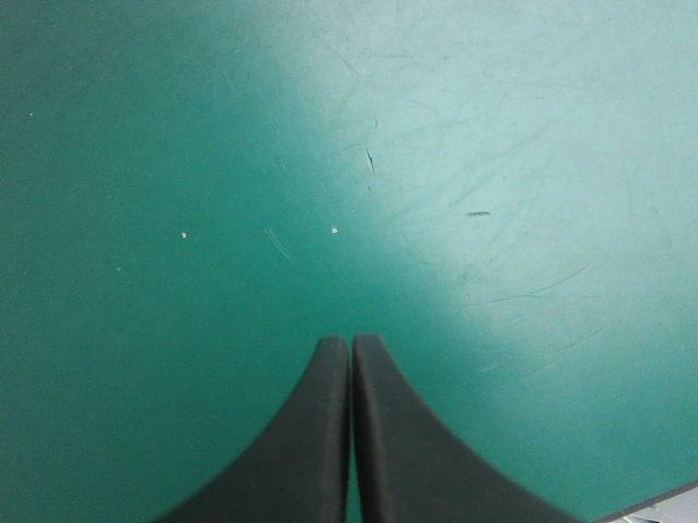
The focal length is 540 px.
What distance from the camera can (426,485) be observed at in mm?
65

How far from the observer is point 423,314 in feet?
0.735

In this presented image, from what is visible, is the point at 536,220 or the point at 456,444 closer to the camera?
the point at 456,444

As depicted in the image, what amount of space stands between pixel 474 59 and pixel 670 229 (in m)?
0.104

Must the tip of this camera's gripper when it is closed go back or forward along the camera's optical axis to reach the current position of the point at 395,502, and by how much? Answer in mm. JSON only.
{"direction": "back", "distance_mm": 59}

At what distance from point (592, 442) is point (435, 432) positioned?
0.551 feet

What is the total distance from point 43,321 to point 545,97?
237mm

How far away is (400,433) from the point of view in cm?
7.8

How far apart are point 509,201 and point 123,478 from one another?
7.92 inches

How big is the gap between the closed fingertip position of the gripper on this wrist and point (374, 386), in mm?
28

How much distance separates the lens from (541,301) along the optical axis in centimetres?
21.9

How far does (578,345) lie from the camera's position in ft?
0.712

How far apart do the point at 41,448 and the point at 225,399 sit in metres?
0.084

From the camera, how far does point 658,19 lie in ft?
0.728

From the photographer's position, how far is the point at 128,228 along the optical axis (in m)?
0.239

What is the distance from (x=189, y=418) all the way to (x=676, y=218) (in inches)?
8.50

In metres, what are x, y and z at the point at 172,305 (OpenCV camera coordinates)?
(-0.074, 0.031, 0.235)

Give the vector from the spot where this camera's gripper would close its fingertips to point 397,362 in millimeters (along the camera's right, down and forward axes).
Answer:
(20, 21, 104)

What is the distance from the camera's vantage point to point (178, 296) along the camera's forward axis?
23.5cm

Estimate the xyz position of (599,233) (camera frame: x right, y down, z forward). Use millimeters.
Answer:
(103, 0, 219)

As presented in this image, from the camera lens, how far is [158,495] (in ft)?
0.757

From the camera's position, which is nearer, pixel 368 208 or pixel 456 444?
pixel 456 444

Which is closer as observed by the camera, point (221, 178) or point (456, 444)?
point (456, 444)

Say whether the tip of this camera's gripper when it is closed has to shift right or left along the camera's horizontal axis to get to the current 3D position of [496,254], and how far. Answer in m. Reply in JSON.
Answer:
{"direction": "right", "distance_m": 0.061}

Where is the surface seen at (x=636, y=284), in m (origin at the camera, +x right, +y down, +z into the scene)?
(0.116, 0.020, 0.216)
